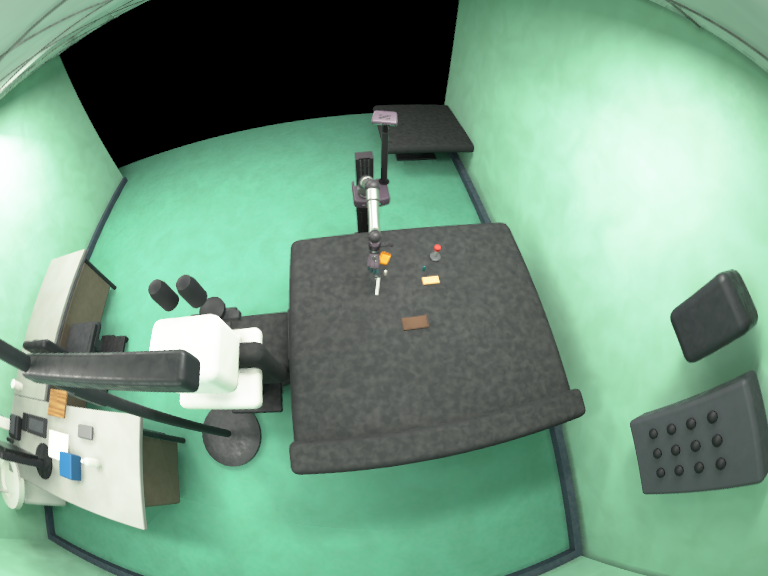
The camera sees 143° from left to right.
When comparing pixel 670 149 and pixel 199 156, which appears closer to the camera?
pixel 670 149

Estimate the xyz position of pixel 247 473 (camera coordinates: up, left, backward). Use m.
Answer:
(-1.611, 1.185, -2.153)

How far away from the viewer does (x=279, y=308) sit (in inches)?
117.19

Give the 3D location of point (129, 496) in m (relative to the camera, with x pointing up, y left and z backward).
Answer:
(-1.510, 1.843, -1.306)

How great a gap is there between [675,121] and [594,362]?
5.785ft

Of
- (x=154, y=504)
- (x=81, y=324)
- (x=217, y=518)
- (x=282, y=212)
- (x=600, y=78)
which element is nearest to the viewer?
(x=600, y=78)

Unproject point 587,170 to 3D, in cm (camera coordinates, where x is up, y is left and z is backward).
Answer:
(84.6, -146.5, -176.7)

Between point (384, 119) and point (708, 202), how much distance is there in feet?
6.493

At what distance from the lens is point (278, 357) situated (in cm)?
211.3

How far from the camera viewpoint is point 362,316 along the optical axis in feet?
6.599

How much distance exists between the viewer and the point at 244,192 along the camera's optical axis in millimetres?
3858

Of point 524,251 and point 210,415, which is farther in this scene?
point 524,251

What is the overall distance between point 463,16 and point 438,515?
5591 millimetres

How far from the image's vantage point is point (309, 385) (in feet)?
5.801

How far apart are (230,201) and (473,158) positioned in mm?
3356

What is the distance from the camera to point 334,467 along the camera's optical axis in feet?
4.762

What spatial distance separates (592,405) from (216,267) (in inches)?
157.55

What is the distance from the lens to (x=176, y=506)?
1.887 m

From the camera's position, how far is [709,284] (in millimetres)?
748

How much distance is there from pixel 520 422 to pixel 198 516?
9.205ft

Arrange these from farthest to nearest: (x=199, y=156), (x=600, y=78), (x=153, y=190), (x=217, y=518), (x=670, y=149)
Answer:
1. (x=199, y=156)
2. (x=153, y=190)
3. (x=217, y=518)
4. (x=600, y=78)
5. (x=670, y=149)

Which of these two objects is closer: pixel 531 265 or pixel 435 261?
pixel 435 261

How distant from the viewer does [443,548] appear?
187.1 centimetres
